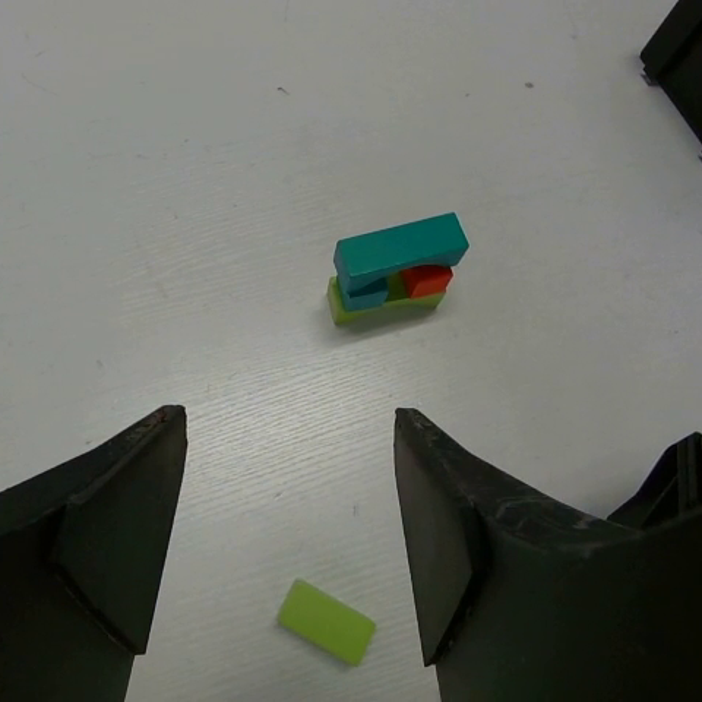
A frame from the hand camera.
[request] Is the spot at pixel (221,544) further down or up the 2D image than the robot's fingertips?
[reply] In the 2D image, the spot at pixel (221,544) appears further down.
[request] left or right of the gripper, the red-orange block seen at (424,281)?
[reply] The answer is right.
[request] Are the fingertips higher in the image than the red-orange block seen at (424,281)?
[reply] No.
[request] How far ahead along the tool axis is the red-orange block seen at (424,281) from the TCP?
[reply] Looks like 18.1 cm.
